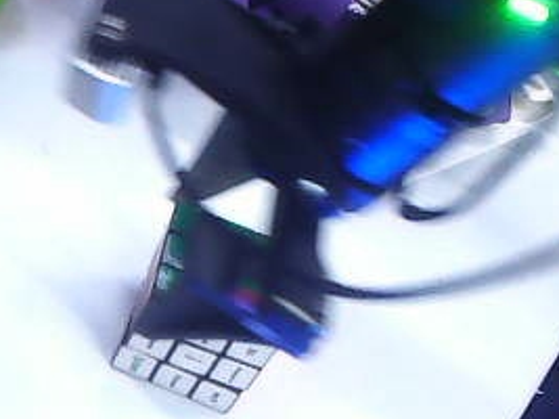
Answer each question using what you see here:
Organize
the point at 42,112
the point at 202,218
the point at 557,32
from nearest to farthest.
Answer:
the point at 557,32 → the point at 202,218 → the point at 42,112

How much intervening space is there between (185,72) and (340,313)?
0.663 ft

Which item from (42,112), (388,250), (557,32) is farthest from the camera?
(388,250)

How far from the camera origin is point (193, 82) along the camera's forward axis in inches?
12.75

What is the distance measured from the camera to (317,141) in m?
0.332

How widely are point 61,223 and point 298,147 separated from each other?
16.7 cm

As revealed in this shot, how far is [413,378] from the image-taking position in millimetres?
477

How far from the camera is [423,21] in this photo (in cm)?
29.7

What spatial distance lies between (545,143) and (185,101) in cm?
25.8

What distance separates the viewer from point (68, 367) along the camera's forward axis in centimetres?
40.3

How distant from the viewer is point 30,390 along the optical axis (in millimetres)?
388

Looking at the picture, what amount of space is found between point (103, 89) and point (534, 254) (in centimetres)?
33.4

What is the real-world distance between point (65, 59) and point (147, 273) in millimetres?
170

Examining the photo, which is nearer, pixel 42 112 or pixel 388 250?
pixel 42 112

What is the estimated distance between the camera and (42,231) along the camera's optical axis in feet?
1.458

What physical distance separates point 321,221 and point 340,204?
0.016 metres

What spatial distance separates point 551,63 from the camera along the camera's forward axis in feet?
0.969

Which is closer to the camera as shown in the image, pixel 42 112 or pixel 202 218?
pixel 202 218

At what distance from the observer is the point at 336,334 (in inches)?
18.72

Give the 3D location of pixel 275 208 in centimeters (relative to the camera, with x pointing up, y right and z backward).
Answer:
(0.0, -0.2, -33.3)

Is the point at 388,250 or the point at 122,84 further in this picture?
the point at 388,250

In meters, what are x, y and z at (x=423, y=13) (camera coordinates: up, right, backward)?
(0.059, 0.043, -0.295)

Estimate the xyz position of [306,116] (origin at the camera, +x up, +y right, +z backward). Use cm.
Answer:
(3.2, 0.9, -33.1)
